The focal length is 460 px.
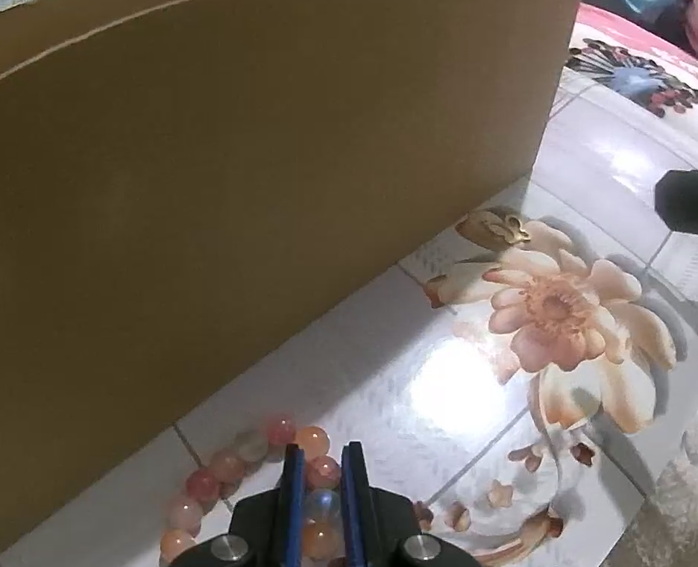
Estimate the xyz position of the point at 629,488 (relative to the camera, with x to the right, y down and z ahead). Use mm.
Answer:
(93, 62, 117)

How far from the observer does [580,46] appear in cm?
32.0

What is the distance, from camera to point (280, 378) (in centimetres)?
14.3

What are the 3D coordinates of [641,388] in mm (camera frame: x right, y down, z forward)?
(110, 34, 142)

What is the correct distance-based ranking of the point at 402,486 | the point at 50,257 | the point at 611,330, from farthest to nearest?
the point at 611,330, the point at 402,486, the point at 50,257

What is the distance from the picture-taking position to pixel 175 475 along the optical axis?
0.393 ft

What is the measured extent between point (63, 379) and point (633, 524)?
0.561 feet

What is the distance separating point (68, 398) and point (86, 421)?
12 millimetres

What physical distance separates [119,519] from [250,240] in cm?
8.9

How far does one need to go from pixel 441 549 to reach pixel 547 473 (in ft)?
0.225

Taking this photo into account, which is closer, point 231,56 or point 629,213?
point 231,56

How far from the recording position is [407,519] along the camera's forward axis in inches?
3.28

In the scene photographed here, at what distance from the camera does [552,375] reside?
14.6 centimetres

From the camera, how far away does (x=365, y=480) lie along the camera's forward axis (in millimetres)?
95

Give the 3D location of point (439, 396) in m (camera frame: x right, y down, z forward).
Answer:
(0.029, 0.035, 0.140)

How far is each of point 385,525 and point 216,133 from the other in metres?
0.082

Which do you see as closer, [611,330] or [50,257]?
[50,257]

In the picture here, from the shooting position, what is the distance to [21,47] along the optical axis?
0.178m

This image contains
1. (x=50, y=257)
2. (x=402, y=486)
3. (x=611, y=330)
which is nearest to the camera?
(x=50, y=257)

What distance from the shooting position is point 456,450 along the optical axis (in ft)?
0.419

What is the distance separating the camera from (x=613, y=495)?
0.382 feet

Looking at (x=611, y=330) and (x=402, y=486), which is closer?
(x=402, y=486)

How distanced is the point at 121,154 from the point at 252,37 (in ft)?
0.100
